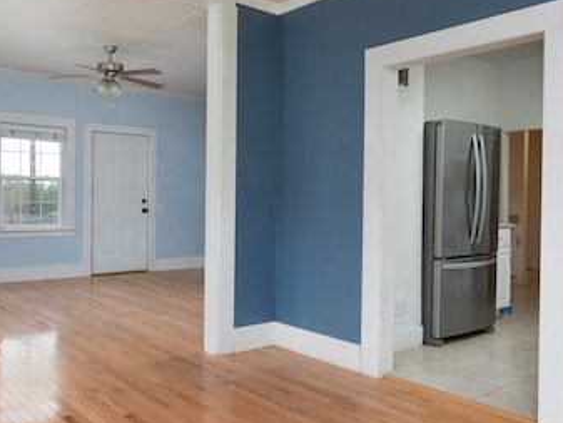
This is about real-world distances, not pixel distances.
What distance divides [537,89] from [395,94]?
296cm

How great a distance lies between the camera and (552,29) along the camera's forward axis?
292 centimetres

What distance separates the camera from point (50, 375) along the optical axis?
316 cm

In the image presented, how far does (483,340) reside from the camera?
4767 mm

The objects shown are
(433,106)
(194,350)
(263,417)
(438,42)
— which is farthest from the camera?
(433,106)

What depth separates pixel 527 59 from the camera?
235 inches

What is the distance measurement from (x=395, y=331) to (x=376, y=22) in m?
2.30

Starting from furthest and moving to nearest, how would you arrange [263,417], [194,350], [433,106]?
[433,106] → [194,350] → [263,417]

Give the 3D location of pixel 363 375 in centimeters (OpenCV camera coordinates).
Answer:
(52, 110, 369)

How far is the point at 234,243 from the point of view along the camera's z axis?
3.96 m

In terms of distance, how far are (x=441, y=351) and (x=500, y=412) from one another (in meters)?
1.19

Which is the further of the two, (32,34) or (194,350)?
(32,34)

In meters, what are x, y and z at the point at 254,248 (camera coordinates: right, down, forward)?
(-0.23, 0.29, 4.11)

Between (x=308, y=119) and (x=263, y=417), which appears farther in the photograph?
(x=308, y=119)

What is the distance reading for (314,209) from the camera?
4.03 meters

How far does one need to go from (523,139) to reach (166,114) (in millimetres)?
5526

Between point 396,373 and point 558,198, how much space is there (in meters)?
1.54

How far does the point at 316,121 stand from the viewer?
13.2ft

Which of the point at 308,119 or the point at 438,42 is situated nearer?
the point at 438,42

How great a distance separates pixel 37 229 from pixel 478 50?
5681mm

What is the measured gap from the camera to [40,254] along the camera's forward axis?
6.67m

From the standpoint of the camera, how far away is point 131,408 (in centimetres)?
277

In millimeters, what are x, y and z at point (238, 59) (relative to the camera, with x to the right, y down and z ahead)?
(-346, -1164, 3955)
